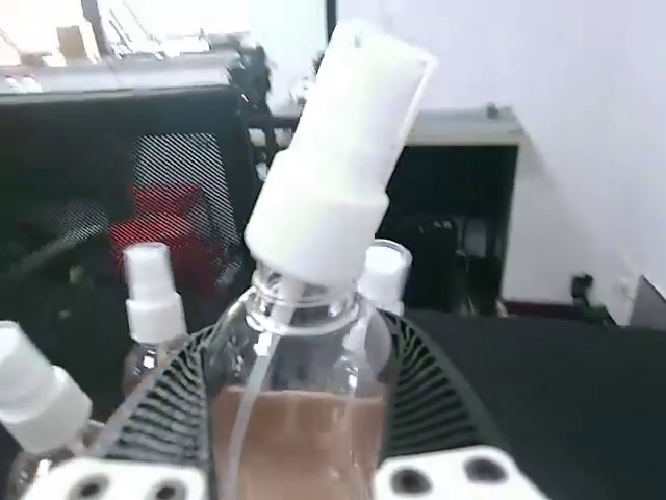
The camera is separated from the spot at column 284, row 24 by 76.3 in.
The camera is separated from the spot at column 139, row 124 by 17.7 in.
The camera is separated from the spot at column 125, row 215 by 20.2 in.
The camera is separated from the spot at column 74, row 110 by 18.0 in.
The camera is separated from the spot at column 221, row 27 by 80.3 in.
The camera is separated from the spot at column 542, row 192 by 68.8 in.
